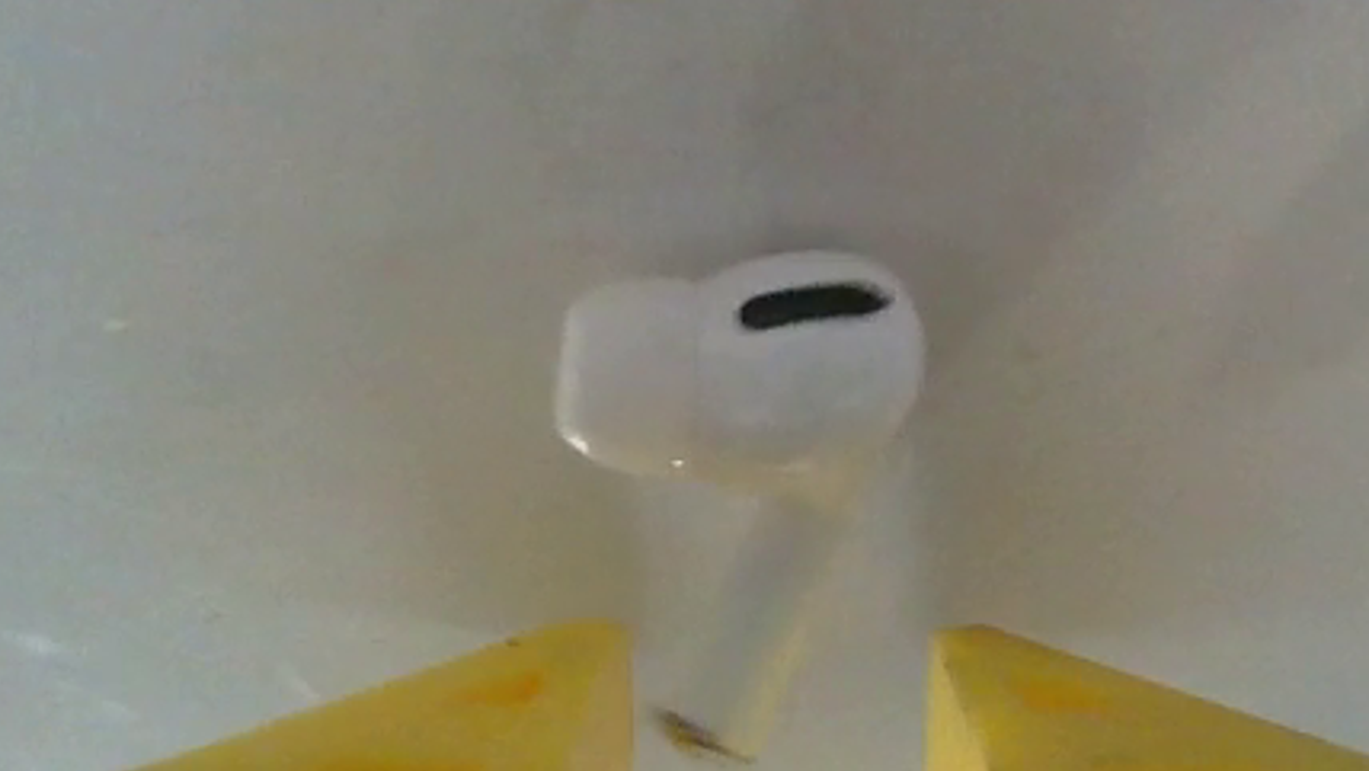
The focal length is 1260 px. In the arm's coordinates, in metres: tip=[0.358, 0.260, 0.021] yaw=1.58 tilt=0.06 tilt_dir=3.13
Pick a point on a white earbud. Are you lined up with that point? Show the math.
White earbud: at (762, 379)
Going straight down, the gripper lands at: (779, 653)
Error right in the picture ≈ -0.001 m
Error up in the picture ≈ 0.027 m
Picture right, in the arm's axes = (cos(yaw), sin(yaw)) = (cos(1.58), sin(1.58)) = (-0.009, 1.000)
Picture up, in the arm's axes = (-sin(yaw), cos(yaw)) = (-1.000, -0.009)
Move = error right * picture right + error up * picture up = -0.001 * (-0.009, 1.000) + 0.027 * (-1.000, -0.009) = (-0.027, -0.001) m
Goal = tip + move = (0.358, 0.260) + (-0.027, -0.001) = (0.331, 0.259) m
Distance to move = sqrt((-0.027)^2 + (-0.001)^2) = 0.027 m
Lined up (within 0.02 m)? 0.027 >= 0.02, so no
